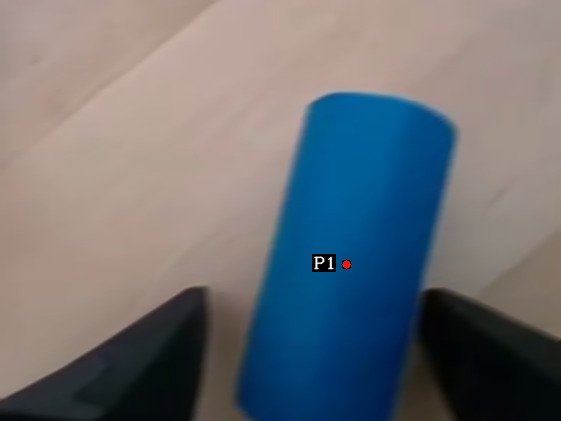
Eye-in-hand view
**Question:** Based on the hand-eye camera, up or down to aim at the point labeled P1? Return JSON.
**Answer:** {"value": "up"}

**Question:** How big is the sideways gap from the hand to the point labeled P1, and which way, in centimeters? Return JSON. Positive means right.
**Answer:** {"right_cm": 0.3}

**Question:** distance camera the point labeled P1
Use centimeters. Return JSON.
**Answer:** {"value_cm": 8.4}

